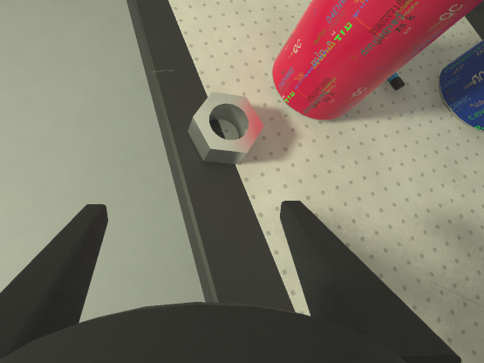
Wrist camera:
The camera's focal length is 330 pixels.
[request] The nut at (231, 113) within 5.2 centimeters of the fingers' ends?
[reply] nope
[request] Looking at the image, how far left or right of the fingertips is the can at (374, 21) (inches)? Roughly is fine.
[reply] Measured sideways from the fingers, the position of the can at (374, 21) is 3 inches to the right.
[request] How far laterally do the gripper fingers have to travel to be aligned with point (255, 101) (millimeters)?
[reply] Relative to the jaws, the side-to-side position of point (255, 101) is 44 millimeters to the right.
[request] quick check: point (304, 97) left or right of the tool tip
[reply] To center on point (304, 97), the arm must translate right.
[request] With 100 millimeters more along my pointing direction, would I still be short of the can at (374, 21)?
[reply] nope
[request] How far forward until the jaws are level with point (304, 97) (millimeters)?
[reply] Ignoring sideways offset, point (304, 97) is ahead of the fingertips along the gripper's pointing direction by 111 millimeters.
